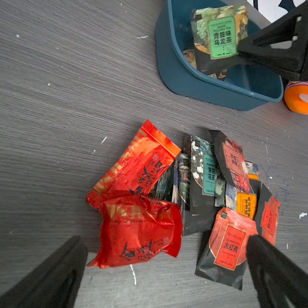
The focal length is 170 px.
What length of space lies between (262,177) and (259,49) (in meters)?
0.217

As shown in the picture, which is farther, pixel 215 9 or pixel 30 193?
pixel 215 9

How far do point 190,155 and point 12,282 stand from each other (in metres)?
0.197

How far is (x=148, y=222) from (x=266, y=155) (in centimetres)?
30.0

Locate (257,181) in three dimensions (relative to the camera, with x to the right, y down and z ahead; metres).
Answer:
(0.171, 0.042, 0.279)

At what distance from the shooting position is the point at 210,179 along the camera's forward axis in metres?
0.222

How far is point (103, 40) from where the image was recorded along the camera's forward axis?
0.780 ft

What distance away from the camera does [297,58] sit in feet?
0.557

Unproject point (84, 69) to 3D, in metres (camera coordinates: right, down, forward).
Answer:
(-0.086, -0.099, 0.216)

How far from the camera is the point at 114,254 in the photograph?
0.506 feet

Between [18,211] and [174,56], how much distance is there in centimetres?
22.3

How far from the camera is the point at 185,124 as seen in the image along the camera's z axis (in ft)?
0.883

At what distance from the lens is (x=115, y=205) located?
160 millimetres

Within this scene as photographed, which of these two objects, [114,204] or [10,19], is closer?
[114,204]

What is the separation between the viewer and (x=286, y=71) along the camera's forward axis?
0.196 meters

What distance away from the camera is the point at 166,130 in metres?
0.250

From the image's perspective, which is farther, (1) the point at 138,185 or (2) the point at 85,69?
(2) the point at 85,69
